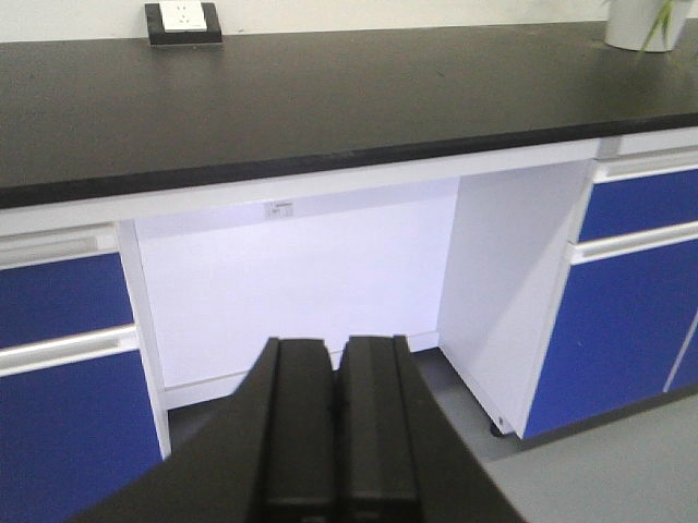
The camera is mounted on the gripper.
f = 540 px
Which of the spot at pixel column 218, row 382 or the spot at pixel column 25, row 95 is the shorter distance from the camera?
The spot at pixel column 25, row 95
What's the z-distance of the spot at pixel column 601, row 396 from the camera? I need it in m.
1.139m
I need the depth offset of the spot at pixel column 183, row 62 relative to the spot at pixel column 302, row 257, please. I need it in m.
-0.155m
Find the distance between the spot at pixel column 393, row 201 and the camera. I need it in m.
1.164m
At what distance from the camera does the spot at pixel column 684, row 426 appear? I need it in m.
1.258m
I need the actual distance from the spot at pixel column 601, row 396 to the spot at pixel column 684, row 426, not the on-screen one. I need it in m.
0.301m
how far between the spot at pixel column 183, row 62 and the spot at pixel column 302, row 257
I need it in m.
0.451m
